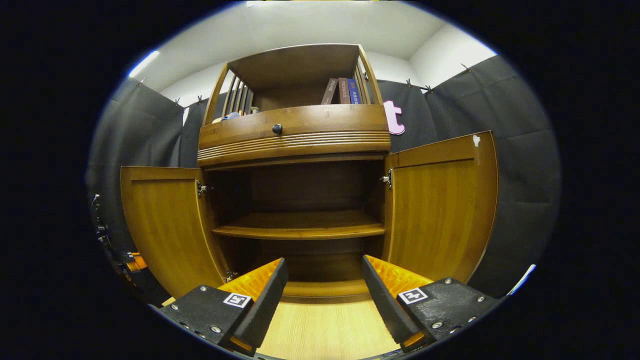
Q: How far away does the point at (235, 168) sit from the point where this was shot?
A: Around 0.422 m.
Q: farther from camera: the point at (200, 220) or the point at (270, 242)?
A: The point at (270, 242).
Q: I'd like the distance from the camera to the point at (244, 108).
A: Around 0.705 m.
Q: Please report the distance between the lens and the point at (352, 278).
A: Around 0.565 m.
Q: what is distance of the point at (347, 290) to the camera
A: Around 0.487 m.
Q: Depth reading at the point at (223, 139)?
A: Around 0.384 m.
